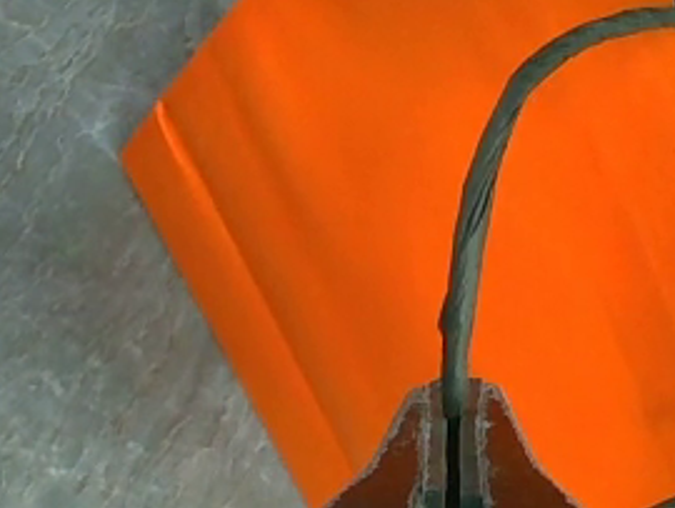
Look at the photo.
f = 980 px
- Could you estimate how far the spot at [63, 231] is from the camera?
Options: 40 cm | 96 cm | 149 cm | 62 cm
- 40 cm
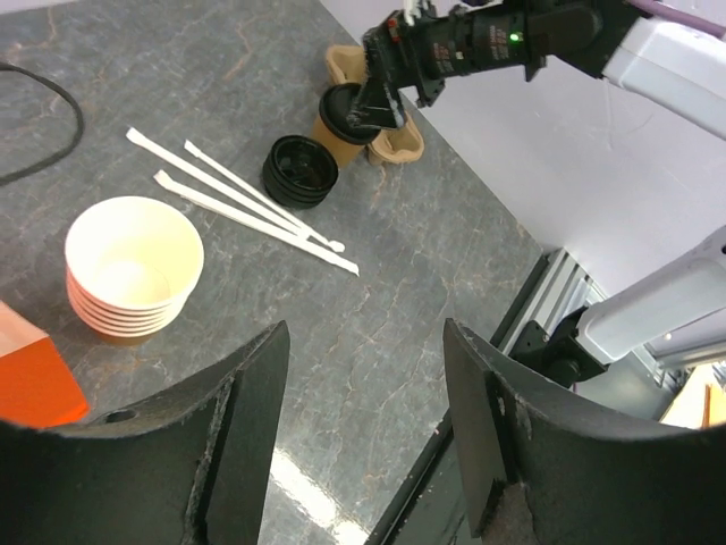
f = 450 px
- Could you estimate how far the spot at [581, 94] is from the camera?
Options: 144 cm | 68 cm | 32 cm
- 68 cm
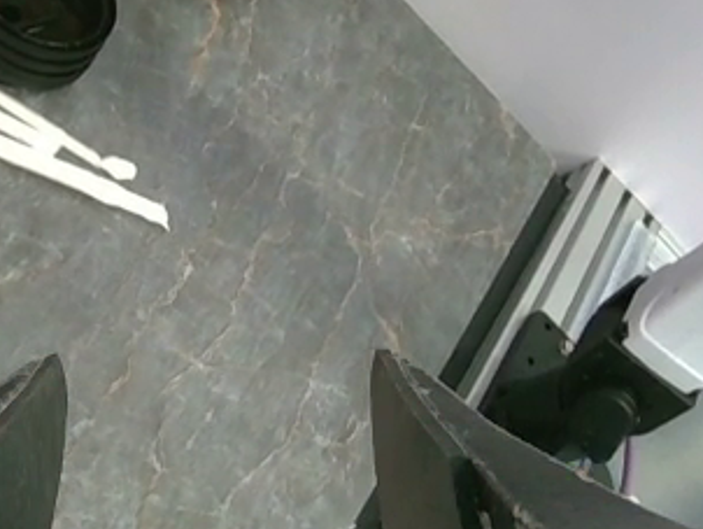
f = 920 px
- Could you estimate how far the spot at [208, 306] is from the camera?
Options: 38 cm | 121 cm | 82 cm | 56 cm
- 56 cm
